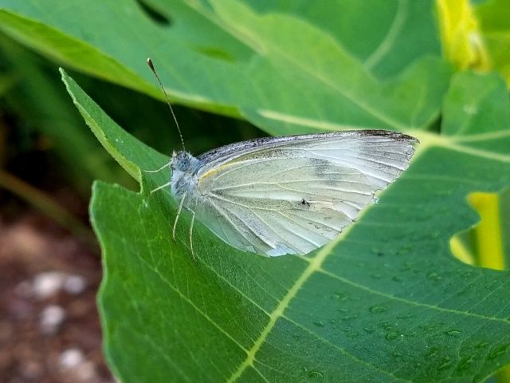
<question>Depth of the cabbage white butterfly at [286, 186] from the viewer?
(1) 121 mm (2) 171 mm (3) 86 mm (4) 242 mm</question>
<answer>1</answer>
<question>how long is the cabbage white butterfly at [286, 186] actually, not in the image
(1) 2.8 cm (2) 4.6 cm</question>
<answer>1</answer>
